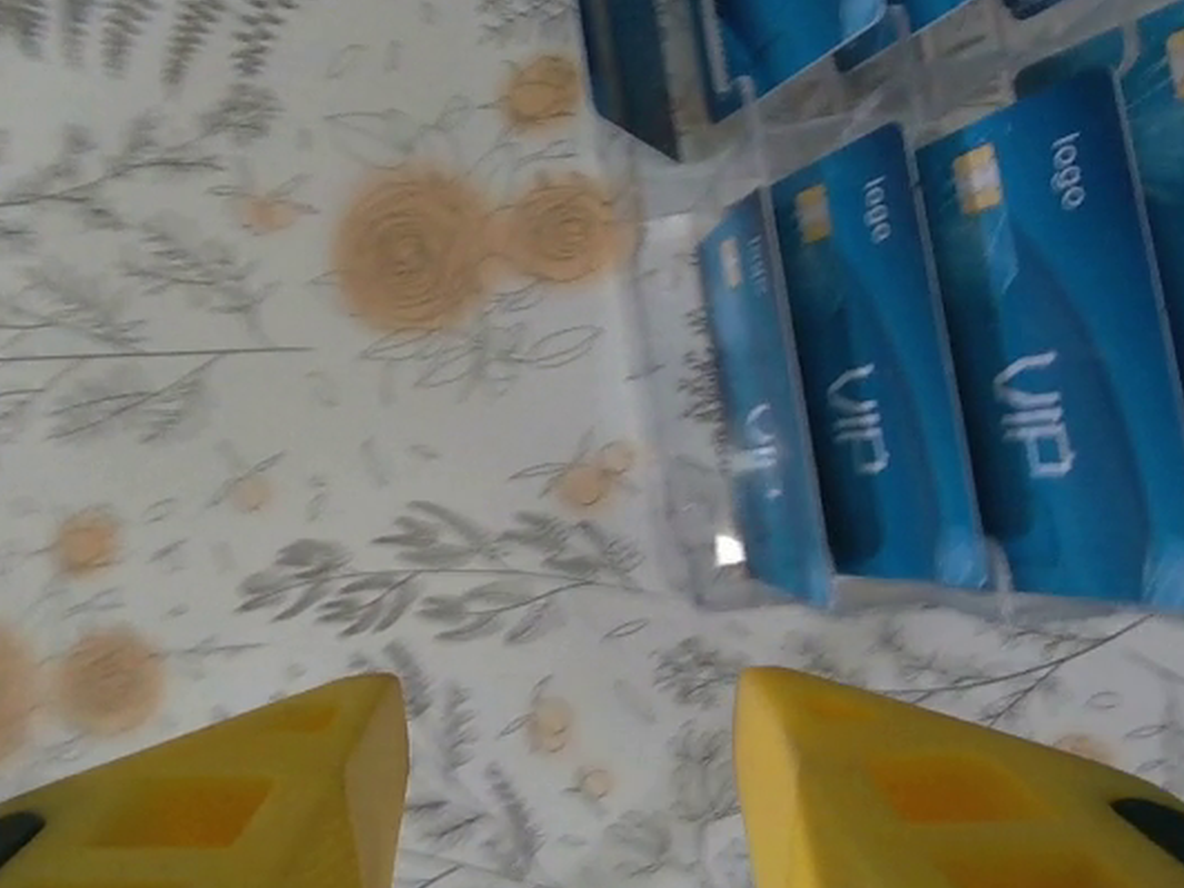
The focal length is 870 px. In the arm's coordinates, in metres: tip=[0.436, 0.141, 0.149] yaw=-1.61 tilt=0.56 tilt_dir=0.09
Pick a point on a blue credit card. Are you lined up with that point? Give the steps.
Blue credit card: at (1076, 417)
Going straight down, the gripper lands at: (606, 577)
Error right in the picture ~ 0.082 m
Error up in the picture ~ 0.034 m
Picture right, in the arm's axes = (cos(yaw), sin(yaw)) = (cos(-1.61), sin(-1.61)) = (-0.039, -0.999)
Picture up, in the arm's axes = (-sin(yaw), cos(yaw)) = (0.999, -0.039)
Move = error right * picture right + error up * picture up = 0.082 * (-0.039, -0.999) + 0.034 * (0.999, -0.039) = (0.031, -0.083) m
Goal = tip + move = (0.436, 0.141) + (0.031, -0.083) = (0.467, 0.058) m
Distance to move = sqrt(0.031**2 + (-0.083)**2) = 0.089 m
Lined up (within 0.02 m)? 0.089 >= 0.02, so no
